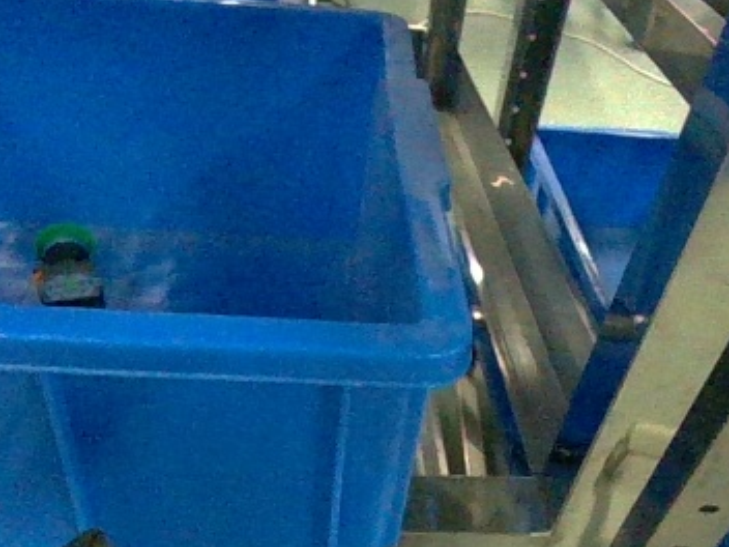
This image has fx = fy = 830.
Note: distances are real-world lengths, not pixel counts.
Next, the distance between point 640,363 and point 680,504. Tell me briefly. roughly 19.0 centimetres
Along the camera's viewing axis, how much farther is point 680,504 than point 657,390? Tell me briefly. That's about 13.0 centimetres.
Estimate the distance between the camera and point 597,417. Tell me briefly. Point 597,417 sits about 45.2 centimetres away.
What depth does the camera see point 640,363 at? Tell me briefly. Roughly 34.4 centimetres from the viewpoint.
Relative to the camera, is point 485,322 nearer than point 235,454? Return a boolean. false
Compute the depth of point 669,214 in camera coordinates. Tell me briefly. That's 37.3 centimetres.
